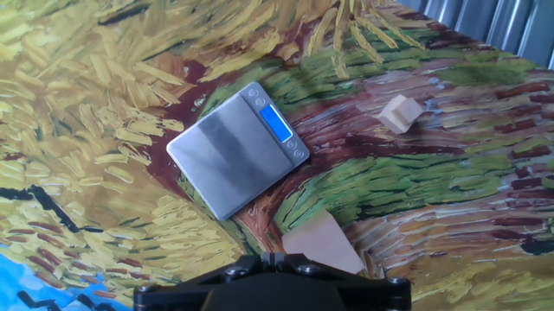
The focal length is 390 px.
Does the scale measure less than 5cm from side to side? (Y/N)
N
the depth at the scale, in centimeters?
That's 42.9cm.
